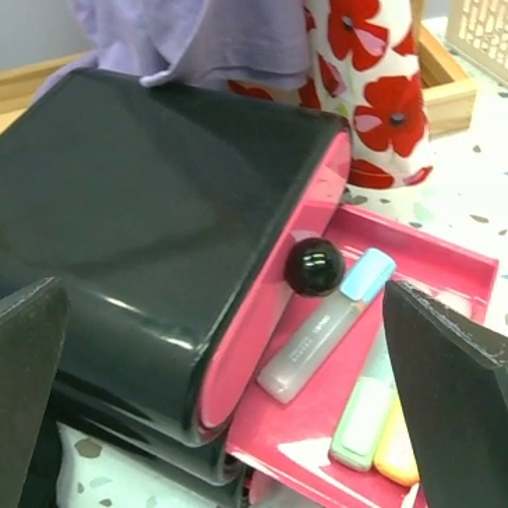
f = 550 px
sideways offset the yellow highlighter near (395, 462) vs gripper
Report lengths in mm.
right by 78
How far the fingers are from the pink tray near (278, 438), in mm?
174
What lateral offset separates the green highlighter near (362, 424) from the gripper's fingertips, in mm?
right by 64
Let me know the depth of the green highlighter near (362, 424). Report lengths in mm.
280
